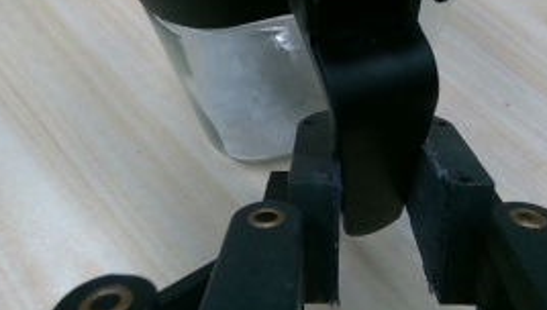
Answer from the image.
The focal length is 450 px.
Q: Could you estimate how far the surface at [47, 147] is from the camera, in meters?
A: 0.154 meters
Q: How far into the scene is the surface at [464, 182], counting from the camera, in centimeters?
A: 7.0 centimeters
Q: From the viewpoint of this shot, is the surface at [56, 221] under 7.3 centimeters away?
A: no
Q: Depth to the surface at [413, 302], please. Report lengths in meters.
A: 0.123 meters
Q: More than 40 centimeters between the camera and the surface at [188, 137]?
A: no
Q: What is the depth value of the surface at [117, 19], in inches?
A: 6.8 inches
